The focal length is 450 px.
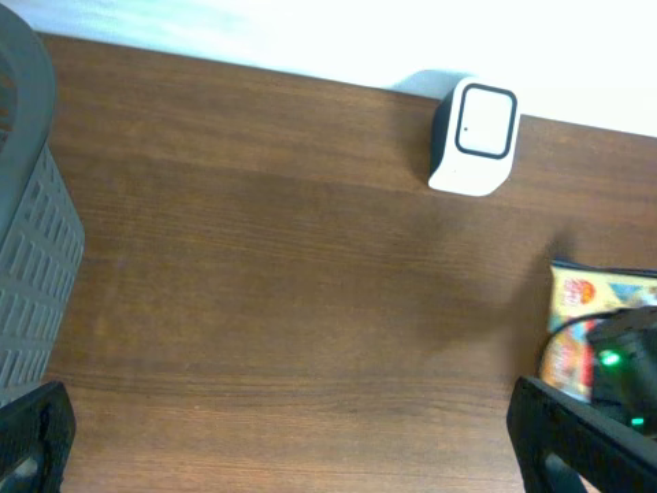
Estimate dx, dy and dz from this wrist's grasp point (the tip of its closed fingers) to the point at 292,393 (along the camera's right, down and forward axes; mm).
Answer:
(-33, 130, 397)

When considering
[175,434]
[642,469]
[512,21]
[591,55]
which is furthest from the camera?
[591,55]

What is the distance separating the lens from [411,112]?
2.060 ft

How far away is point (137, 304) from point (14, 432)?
1.428 ft

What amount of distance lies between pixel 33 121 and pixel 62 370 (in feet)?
1.098

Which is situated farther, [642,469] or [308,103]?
[308,103]

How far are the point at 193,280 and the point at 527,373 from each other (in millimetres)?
424

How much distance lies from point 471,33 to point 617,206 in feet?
1.133

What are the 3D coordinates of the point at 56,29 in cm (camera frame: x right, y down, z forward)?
(-34.4, -27.5, 53.5)

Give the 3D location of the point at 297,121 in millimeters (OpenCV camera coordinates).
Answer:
(-41, -164, 582)

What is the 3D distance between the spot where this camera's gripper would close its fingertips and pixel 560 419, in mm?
51

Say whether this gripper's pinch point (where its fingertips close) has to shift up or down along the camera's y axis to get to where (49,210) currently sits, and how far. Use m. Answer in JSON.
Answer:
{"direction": "up", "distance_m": 0.062}

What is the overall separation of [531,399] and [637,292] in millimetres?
595

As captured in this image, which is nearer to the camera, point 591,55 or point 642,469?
point 642,469

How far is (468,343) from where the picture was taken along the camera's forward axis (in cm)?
55.9

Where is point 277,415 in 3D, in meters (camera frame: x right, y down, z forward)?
(-0.057, 0.185, 0.482)

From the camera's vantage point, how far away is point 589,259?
0.636 meters

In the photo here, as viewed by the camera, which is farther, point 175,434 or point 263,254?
point 263,254

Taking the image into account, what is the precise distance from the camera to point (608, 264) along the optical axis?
0.642 meters

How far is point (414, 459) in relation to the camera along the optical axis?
0.506 metres

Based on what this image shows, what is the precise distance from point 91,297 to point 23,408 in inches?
17.41

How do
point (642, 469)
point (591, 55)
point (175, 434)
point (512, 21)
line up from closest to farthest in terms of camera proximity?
point (642, 469)
point (175, 434)
point (512, 21)
point (591, 55)

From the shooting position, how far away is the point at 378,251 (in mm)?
561

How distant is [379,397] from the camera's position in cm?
51.5

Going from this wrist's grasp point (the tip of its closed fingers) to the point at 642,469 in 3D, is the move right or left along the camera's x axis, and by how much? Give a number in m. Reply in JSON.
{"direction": "right", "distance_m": 0.053}

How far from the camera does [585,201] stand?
661mm

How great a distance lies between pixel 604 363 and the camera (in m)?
0.334
